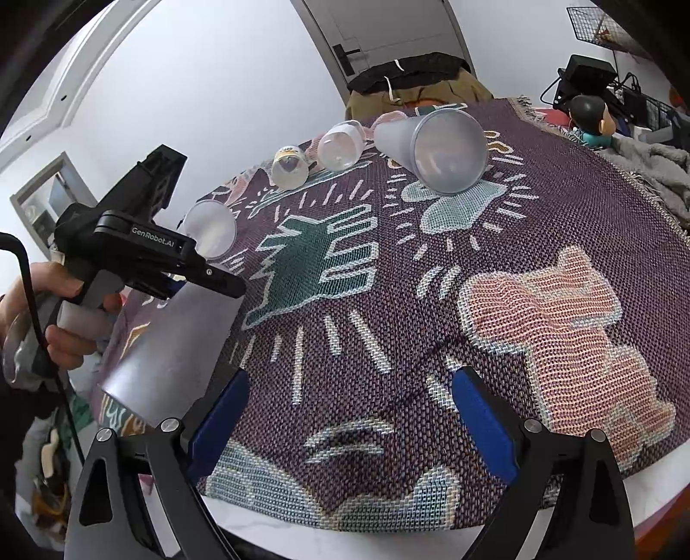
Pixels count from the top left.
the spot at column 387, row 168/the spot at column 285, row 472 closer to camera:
spot at column 285, row 472
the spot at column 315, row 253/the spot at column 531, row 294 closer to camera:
spot at column 531, row 294
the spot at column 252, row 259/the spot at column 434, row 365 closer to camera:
spot at column 434, row 365
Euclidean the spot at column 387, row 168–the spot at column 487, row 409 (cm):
33.4
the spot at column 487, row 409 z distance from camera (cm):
7.8
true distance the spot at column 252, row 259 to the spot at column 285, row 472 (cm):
24.4
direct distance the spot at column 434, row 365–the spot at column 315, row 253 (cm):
15.9
